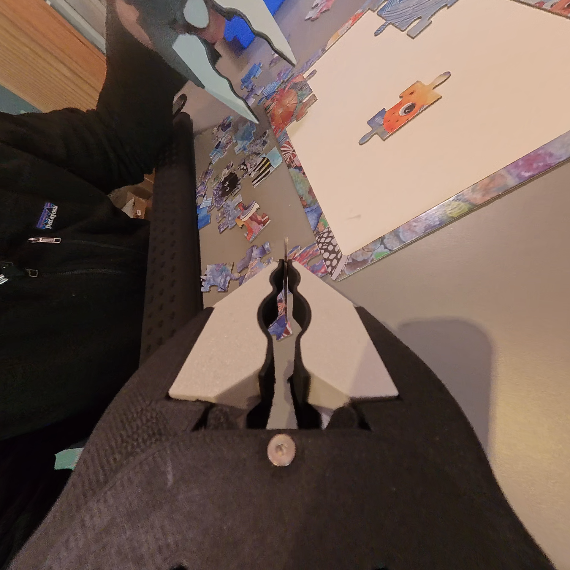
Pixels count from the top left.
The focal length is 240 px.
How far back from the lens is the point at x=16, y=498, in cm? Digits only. 23.4
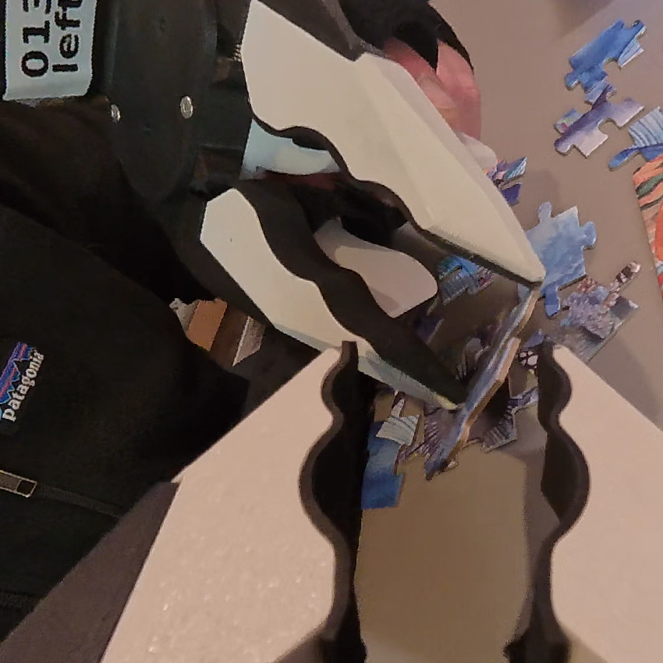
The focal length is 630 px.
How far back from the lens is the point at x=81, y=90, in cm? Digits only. 22.8
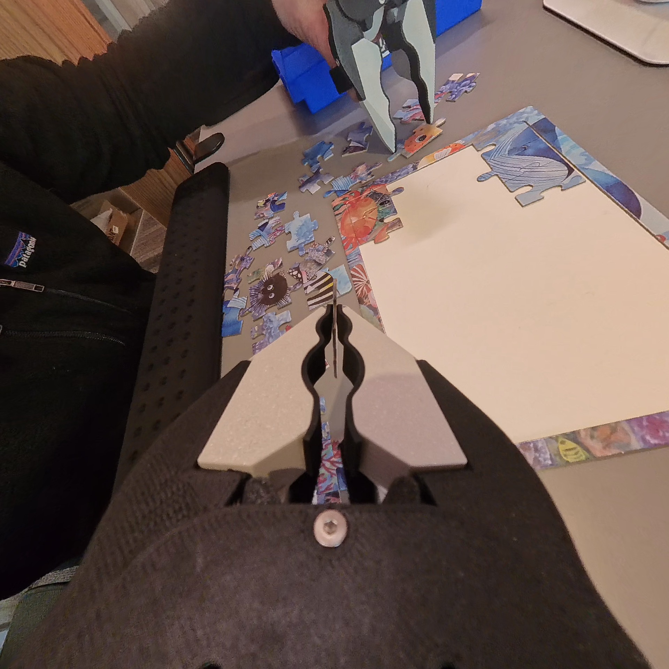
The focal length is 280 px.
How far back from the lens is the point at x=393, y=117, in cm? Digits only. 35.6
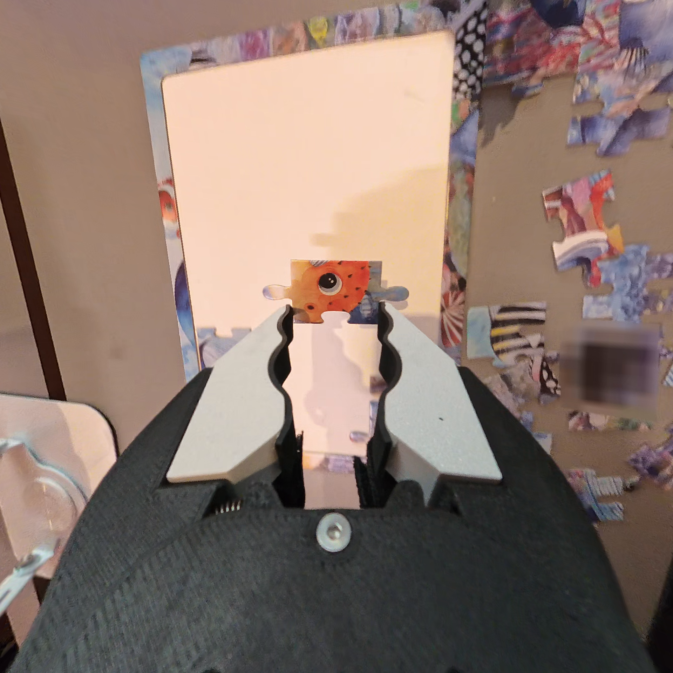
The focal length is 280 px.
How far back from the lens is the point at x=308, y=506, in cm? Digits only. 24.4
